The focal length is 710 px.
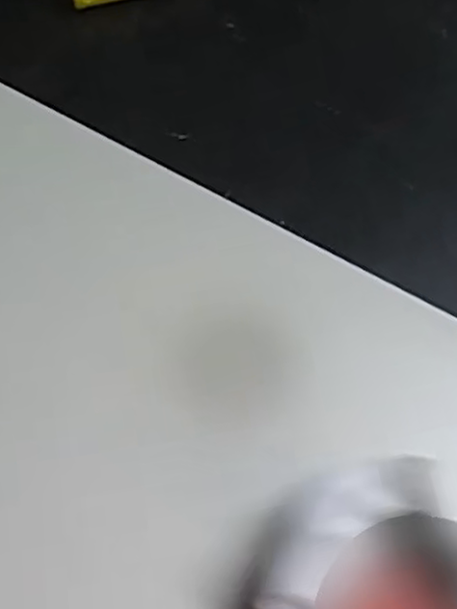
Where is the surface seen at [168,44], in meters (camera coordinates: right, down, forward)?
(-0.047, -0.202, 0.533)

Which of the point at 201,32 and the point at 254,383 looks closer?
the point at 254,383

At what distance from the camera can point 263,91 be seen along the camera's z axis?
52.7 cm

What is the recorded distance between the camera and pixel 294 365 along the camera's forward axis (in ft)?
1.510

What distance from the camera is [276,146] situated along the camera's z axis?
0.505 metres

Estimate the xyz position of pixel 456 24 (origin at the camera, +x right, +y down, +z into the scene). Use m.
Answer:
(0.194, -0.238, 0.574)

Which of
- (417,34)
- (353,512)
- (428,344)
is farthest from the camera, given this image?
(417,34)

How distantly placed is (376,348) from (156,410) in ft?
0.504

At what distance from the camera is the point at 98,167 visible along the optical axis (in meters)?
0.508

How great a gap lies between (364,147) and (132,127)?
173mm

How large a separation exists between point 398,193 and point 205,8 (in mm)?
226

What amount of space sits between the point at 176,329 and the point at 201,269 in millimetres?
45

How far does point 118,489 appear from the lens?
0.474 meters

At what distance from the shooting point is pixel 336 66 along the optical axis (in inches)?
21.25

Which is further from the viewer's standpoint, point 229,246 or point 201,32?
point 201,32

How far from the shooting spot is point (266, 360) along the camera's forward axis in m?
0.467

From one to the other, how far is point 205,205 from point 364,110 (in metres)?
0.151

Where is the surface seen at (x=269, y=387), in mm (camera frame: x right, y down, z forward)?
(27, 52, 462)

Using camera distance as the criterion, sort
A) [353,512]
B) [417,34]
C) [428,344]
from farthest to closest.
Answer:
[417,34] → [428,344] → [353,512]

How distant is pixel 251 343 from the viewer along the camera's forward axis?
0.472m

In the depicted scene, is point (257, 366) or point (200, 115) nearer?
point (257, 366)

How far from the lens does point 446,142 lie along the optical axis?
1.701 ft

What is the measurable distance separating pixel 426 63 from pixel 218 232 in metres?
0.231
